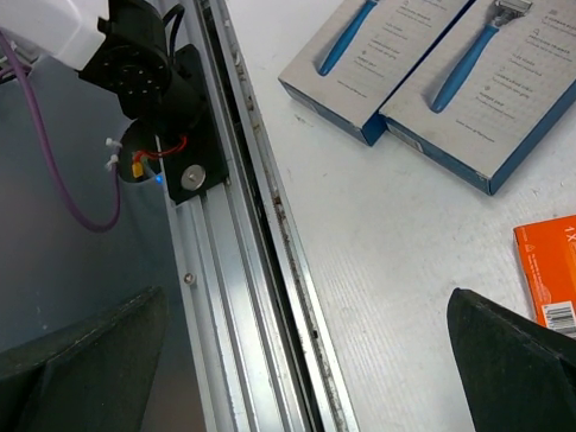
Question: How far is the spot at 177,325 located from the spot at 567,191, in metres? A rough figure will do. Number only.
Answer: 0.35

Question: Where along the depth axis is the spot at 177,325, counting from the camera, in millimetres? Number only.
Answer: 442

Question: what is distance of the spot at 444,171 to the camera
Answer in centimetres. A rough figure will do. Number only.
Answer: 38

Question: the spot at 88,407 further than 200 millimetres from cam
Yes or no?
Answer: no

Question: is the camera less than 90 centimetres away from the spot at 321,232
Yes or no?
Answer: yes

